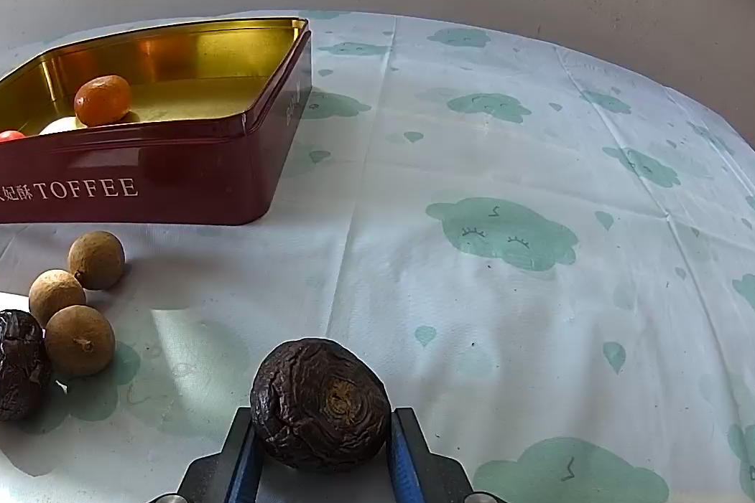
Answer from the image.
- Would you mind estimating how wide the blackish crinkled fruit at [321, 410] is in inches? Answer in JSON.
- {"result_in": 1.4}
